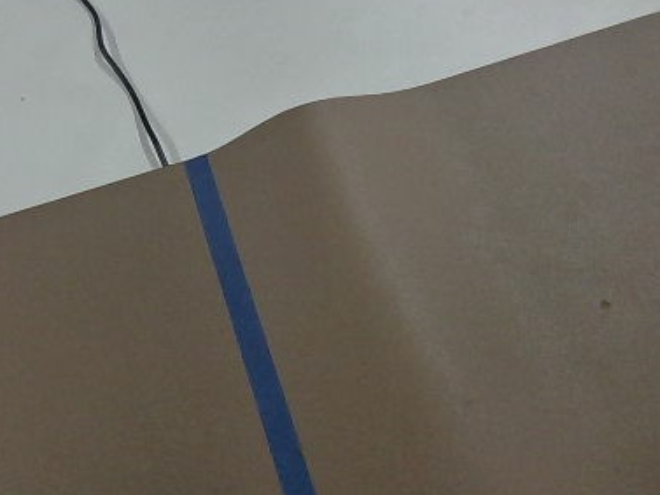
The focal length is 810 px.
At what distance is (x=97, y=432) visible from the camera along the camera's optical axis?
0.920 feet

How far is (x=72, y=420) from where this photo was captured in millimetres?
283

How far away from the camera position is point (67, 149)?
1.573ft

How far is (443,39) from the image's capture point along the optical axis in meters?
0.503

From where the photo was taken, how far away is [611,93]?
33.9 cm

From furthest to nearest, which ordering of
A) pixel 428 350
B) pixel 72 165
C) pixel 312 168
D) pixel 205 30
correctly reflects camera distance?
1. pixel 205 30
2. pixel 72 165
3. pixel 312 168
4. pixel 428 350

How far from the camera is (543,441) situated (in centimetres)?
26.9

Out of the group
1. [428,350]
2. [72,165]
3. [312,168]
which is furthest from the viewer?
[72,165]

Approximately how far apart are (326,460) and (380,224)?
93 mm

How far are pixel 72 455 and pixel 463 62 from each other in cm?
33.0

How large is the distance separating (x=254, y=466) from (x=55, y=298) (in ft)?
0.340

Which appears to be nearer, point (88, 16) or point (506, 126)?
point (506, 126)

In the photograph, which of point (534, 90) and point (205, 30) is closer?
point (534, 90)

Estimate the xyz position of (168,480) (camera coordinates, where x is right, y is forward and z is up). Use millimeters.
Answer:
(-54, 271, -78)

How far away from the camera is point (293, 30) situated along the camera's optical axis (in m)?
0.517

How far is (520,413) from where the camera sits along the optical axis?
0.274 metres

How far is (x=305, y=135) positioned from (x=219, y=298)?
78 mm

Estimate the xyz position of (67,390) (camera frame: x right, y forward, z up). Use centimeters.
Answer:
(-9.5, 28.9, -5.2)

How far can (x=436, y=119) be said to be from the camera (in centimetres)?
33.7

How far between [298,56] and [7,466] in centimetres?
31.4

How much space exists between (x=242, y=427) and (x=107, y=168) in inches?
9.56

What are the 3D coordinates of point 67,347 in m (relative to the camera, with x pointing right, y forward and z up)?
(-0.098, 0.298, -0.037)
